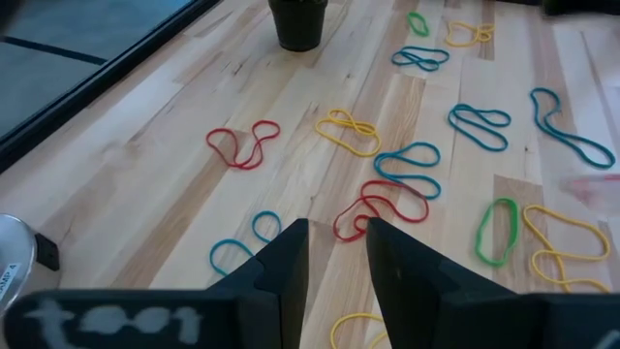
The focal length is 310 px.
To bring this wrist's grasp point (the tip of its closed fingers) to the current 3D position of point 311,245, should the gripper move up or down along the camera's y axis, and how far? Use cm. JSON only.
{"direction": "down", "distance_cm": 4.0}

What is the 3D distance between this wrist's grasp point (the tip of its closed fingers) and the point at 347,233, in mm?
177

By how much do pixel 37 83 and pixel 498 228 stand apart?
8.056 feet

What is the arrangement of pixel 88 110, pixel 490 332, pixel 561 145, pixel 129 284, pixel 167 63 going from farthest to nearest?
1. pixel 167 63
2. pixel 88 110
3. pixel 561 145
4. pixel 129 284
5. pixel 490 332

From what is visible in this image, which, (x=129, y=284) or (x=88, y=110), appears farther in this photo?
(x=88, y=110)

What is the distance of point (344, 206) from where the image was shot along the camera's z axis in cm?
30.0

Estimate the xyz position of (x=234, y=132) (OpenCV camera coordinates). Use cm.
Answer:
(-9.0, -5.3, 36.6)

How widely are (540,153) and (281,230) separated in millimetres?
293

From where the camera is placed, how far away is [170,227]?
28.7cm

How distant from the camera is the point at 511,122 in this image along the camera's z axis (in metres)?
0.372

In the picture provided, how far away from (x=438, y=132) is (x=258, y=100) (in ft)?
0.735

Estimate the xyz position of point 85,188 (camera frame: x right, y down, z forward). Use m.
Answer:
(-0.231, 0.011, 0.316)

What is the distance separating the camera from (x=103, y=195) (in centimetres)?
31.1

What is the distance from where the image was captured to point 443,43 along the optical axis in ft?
1.598

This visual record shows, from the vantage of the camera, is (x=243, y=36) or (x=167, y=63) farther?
(x=243, y=36)

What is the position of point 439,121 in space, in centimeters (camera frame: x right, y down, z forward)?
(15.2, -6.7, 37.4)

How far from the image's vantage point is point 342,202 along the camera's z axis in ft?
0.996

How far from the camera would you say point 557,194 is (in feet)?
1.006

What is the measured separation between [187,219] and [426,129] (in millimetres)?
278

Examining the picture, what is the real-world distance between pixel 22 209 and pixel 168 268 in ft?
0.555

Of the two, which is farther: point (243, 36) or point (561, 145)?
point (243, 36)

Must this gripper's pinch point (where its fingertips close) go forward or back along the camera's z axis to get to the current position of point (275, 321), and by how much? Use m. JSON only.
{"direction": "back", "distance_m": 0.059}

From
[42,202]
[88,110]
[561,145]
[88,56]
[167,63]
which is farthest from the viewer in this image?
[88,56]

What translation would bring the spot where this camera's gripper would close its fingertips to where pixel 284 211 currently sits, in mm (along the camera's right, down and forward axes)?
(-36, 13, 187)

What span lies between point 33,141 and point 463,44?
59.1cm

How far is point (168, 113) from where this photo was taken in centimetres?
38.7

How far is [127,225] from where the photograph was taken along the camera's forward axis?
28.9 cm
